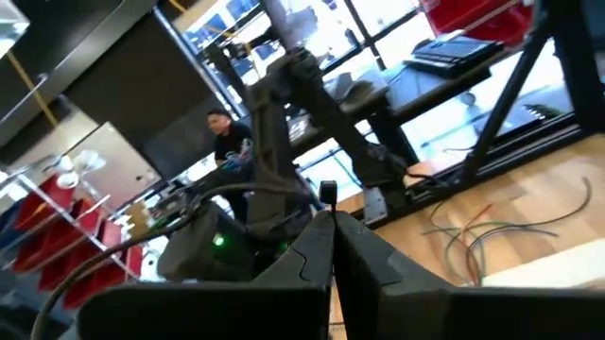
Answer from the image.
Operator: From where the camera stands, is the point at (8,195) or the point at (497,194) closer?
Robot: point at (497,194)
Operator: What depth does the camera see the point at (408,186) at? (in meters)
Robot: 0.689
Operator: closer one? the point at (546,239) / the point at (386,215)
Robot: point at (546,239)
